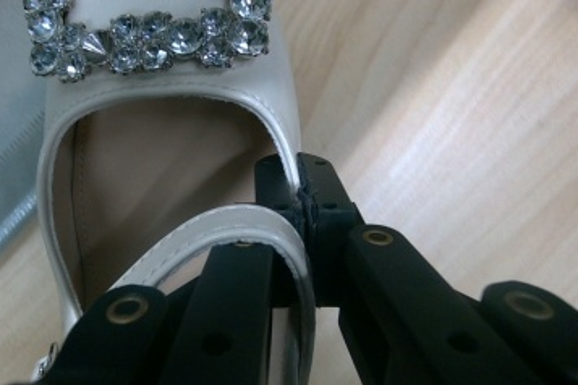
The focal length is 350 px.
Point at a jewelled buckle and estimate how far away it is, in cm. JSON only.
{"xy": [149, 41], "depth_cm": 9.7}
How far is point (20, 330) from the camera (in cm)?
16.2
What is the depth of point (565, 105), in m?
0.175
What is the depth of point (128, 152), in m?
0.161
